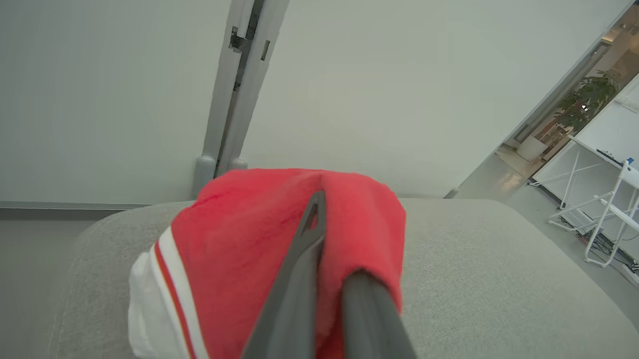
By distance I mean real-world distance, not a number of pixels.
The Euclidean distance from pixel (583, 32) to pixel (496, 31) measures 39.3 cm.
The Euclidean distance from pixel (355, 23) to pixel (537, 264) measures 61.6 cm.
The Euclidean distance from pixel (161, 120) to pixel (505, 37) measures 81.0 cm.
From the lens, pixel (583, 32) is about 68.0 cm away.
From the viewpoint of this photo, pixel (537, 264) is 50.0 cm away.
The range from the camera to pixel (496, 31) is 56.9 cm.
